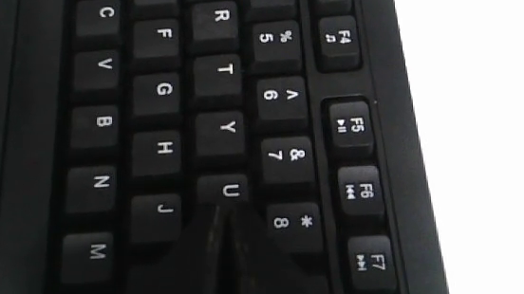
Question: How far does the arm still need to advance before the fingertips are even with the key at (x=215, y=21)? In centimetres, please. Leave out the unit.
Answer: 5

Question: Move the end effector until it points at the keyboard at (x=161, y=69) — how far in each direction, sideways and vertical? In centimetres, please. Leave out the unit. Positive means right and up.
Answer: [-2, 4]

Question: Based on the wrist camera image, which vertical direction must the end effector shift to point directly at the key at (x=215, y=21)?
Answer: up

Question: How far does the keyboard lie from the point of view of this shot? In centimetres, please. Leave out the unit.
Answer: 15

